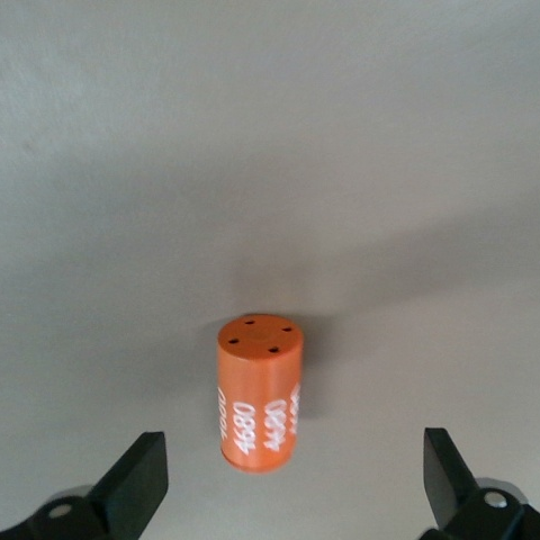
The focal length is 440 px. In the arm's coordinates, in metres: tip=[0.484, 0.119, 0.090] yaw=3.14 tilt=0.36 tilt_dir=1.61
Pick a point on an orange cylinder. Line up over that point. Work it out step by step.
Orange cylinder: at (258, 345)
Where the gripper would land: (302, 322)
Offset right in the picture ≈ -0.022 m
Offset up in the picture ≈ -0.003 m
Picture right, in the arm's axes = (cos(yaw), sin(yaw)) = (cos(3.14), sin(3.14)) = (-1.000, 0.002)
Picture up, in the arm's axes = (-sin(yaw), cos(yaw)) = (-0.002, -1.000)
Move = offset right × picture right + offset up × picture up = -0.022 × (-1.000, 0.002) + (-0.003) × (-0.002, -1.000) = (0.022, 0.003) m
Target = tip + move = (0.484, 0.119) + (0.022, 0.003) = (0.506, 0.122) m
Length of the move = √(0.022² + 0.003²) = 0.022 m
Lined up already (within 0.02 m)? 0.022 ≥ 0.02, so no
